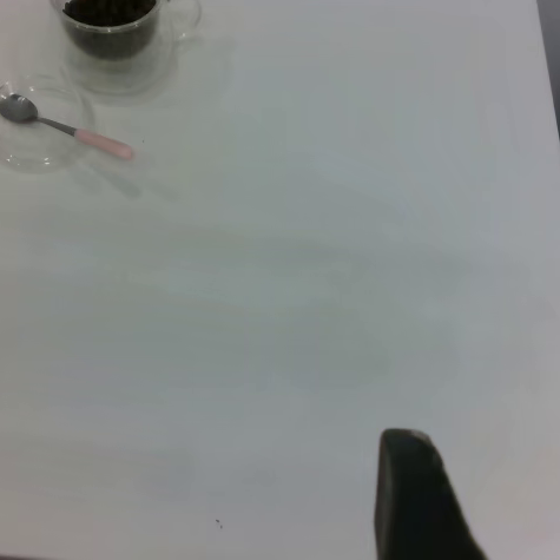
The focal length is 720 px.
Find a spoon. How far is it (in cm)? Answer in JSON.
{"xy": [17, 109], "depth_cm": 57.8}
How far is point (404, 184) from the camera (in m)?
0.571
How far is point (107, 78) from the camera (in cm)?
60.2
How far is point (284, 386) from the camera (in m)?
0.486
